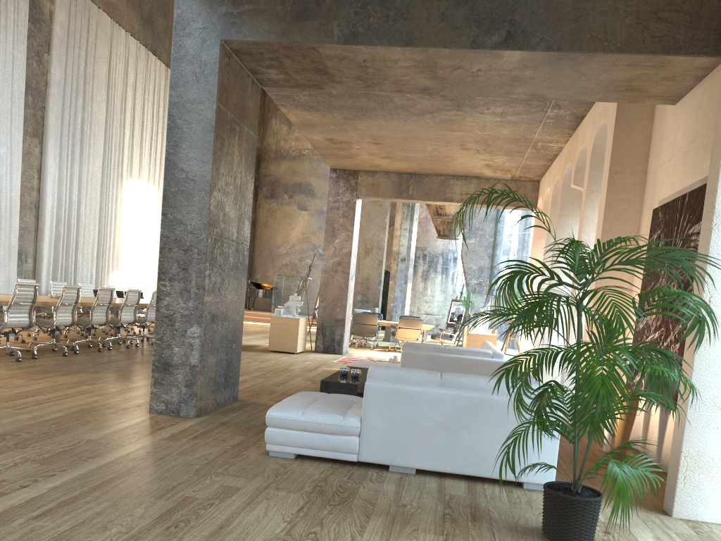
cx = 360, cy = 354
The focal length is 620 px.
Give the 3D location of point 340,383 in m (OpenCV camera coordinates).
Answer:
(-0.19, 0.28, 6.00)

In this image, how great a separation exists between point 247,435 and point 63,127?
14.9 metres

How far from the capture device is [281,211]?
2682 cm

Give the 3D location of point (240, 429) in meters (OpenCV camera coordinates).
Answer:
(-1.02, 0.64, 5.25)

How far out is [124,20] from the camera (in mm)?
18997

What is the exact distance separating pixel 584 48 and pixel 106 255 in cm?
1706

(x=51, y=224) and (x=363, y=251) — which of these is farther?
(x=363, y=251)

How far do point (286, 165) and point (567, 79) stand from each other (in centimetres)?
2253

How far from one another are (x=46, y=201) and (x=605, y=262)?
16.3m

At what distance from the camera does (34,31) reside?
1519 cm

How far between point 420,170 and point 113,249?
11391 mm

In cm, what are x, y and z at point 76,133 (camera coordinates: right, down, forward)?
(-775, -602, 1689)

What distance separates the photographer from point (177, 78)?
5.33 meters

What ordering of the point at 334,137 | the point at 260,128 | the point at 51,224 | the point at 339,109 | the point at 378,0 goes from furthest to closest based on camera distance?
the point at 260,128 > the point at 51,224 > the point at 334,137 > the point at 339,109 > the point at 378,0

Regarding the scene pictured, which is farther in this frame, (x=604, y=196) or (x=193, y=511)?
(x=604, y=196)

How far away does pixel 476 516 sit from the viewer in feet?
11.7

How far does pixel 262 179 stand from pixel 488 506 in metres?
26.0

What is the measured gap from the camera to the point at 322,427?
4.36 meters

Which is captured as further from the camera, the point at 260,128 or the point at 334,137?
the point at 260,128

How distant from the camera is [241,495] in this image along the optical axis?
3.56 meters

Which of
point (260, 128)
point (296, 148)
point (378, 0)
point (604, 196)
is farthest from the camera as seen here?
point (260, 128)

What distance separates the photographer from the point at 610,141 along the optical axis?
662 centimetres

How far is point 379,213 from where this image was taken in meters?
19.7
